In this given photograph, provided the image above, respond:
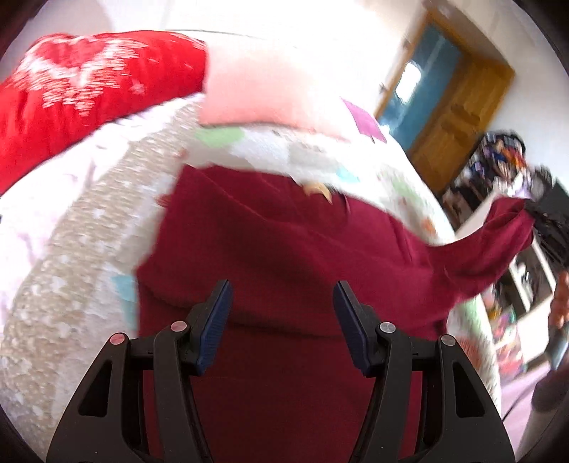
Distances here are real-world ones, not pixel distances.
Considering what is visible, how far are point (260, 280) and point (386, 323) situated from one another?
5.45 inches

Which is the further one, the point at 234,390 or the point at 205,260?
the point at 205,260

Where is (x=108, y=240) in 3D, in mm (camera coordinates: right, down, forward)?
(-181, 8, 178)

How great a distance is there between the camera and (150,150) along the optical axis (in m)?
0.290

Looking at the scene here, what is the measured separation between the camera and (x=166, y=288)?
0.157 metres

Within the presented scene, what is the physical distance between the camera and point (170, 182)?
10.36 inches

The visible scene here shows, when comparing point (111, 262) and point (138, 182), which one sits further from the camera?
point (138, 182)

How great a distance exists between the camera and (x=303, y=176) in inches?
14.21

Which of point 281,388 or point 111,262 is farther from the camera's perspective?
point 111,262

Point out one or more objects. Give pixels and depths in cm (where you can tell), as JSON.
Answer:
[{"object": "red pillow", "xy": [71, 93]}, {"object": "wooden door", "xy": [459, 118]}, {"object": "patchwork quilt", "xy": [89, 249]}, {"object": "pink pillow", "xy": [256, 93], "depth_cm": 37.1}, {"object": "dark red sweater", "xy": [285, 256], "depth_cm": 22.8}]

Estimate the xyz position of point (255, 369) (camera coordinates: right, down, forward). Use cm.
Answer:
(-2.0, 10.4, 14.4)

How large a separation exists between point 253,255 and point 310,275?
0.062 metres

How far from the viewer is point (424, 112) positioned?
7.799 feet

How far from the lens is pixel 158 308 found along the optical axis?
0.494ft

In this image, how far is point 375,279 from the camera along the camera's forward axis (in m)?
0.247

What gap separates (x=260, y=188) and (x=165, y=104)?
0.397m

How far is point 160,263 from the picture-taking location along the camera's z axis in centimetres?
16.9

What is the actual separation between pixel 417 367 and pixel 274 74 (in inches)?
20.03
